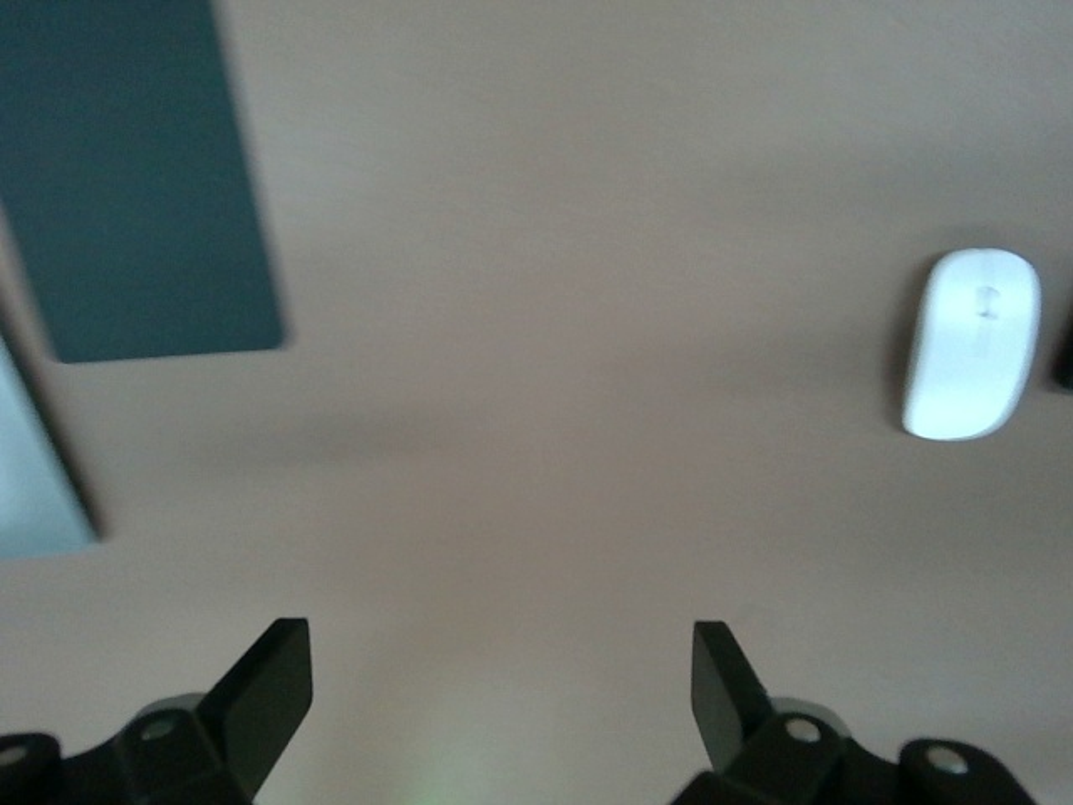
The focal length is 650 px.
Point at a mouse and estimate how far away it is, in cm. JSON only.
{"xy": [971, 344], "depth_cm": 34.7}
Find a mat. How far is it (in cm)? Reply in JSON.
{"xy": [143, 186], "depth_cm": 37.3}
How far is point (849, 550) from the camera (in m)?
0.434
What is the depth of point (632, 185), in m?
0.361
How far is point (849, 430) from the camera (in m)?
0.404
